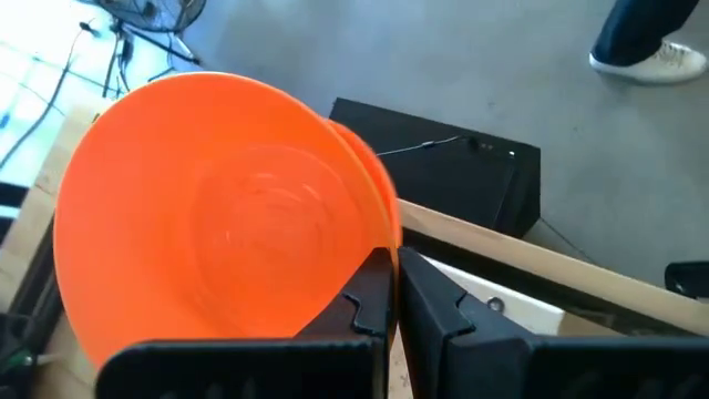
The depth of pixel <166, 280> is 14.8 centimeters.
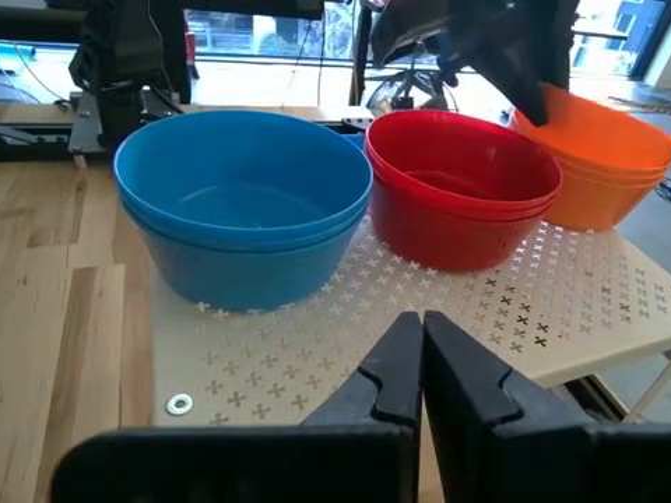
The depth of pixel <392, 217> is 25.1 centimeters.
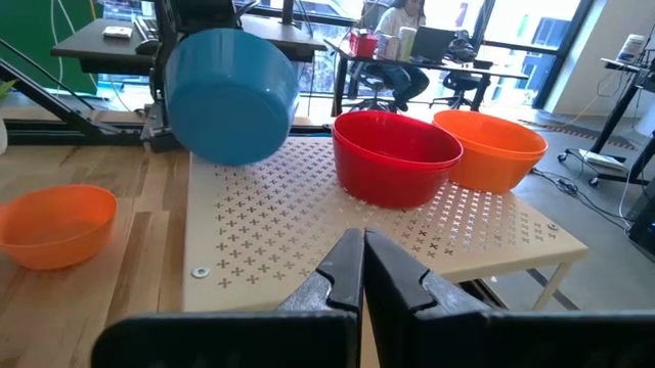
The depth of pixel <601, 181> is 291.7 centimeters.
